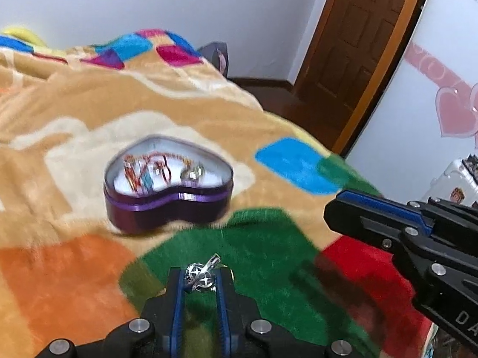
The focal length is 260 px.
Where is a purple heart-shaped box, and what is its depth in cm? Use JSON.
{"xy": [171, 196], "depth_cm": 18.0}
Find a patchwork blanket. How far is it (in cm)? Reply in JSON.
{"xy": [15, 259], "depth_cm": 13.4}
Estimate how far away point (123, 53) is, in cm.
60.3
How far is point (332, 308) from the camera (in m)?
0.167
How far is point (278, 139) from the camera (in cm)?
31.4
